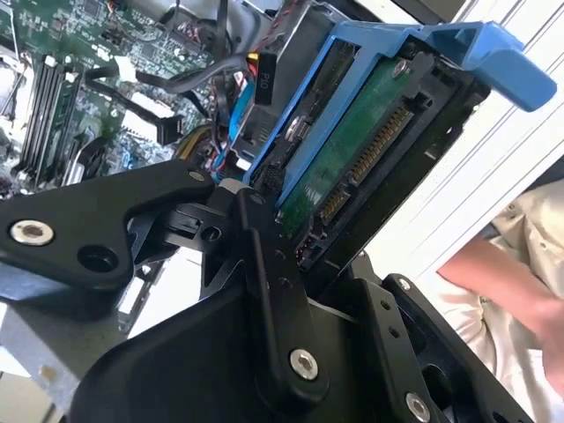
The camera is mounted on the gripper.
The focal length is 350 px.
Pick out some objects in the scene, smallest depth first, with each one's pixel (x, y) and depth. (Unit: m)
black power cable: [238, 62], 0.161 m
black power cable: [168, 129], 0.191 m
black power cable: [97, 73], 0.244 m
black power cable: [219, 84], 0.262 m
green motherboard: [80, 36], 0.338 m

